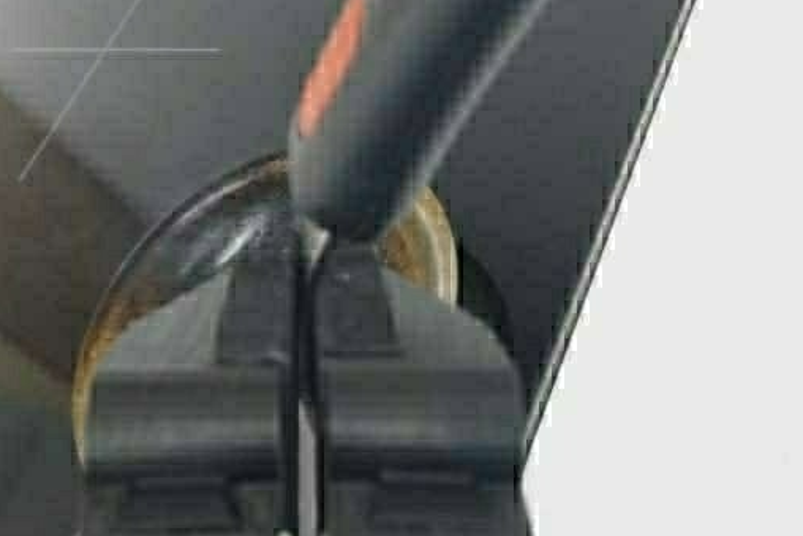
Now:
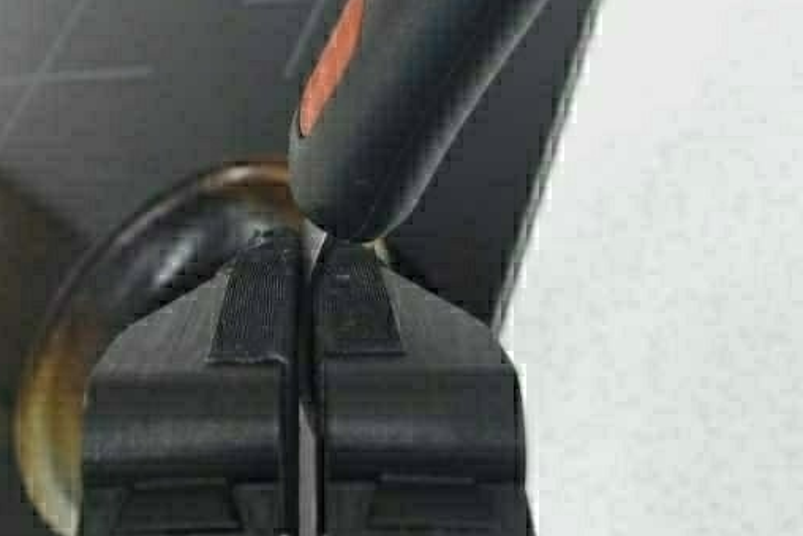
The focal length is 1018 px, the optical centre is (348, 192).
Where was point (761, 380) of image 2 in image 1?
out of view
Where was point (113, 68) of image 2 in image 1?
[180, 45]
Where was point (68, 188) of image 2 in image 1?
[130, 163]
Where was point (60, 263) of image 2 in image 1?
[119, 237]
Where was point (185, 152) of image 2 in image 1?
[251, 135]
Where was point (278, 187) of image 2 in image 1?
hidden
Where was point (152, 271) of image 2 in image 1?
[213, 252]
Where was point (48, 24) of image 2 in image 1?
out of view
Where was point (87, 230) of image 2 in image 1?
[148, 206]
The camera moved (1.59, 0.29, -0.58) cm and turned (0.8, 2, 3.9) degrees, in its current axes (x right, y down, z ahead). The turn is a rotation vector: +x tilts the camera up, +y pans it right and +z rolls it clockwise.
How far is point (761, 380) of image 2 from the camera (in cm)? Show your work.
In image 1: out of view, so can't triangulate
Estimated depth ≈ 36.0 cm
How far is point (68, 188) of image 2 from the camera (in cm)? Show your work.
In image 1: (130, 163)
Lens distortion: small
With the camera's turn undone = (130, 163) rotated by (-0.8, -2, -3.9) degrees = (92, 193)
Shift in x = 92 - 68 = 24 px
Pixels from centre = 92 - 348 = -256 px
Depth = (focal length · move right - pixels from centre · move ahead) / shift = (1018 · 1.59 - (-256) · (-0.58)) / 24 = (1618.62 - 148.48) / 24 = 1470.14 / 24 = 61.3 cm
